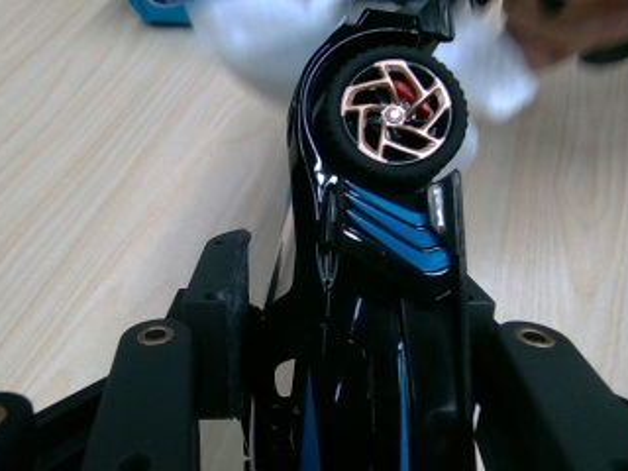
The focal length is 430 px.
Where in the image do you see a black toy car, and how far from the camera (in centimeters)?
[383,197], 7.8 centimeters

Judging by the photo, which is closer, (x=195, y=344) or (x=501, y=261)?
(x=195, y=344)

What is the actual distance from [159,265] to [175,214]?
28mm

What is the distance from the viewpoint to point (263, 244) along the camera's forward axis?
19.6 cm

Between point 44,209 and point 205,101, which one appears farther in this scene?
point 205,101

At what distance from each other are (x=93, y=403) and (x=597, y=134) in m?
0.265

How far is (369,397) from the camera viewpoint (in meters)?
0.068

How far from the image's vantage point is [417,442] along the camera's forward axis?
6.4cm

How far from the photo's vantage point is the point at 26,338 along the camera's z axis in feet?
0.553

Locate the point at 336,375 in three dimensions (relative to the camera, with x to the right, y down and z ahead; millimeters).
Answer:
(4, 23, 70)

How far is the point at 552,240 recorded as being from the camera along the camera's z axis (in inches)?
7.95

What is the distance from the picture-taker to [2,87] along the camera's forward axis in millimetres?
245

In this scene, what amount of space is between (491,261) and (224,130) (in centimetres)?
14.9

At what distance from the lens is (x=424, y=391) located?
2.61 inches

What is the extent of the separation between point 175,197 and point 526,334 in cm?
17.4

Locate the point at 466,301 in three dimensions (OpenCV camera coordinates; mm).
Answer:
(25, 11, 71)

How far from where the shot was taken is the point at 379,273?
0.073 m

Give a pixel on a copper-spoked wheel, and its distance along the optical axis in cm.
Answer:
[393, 106], 8.2 cm
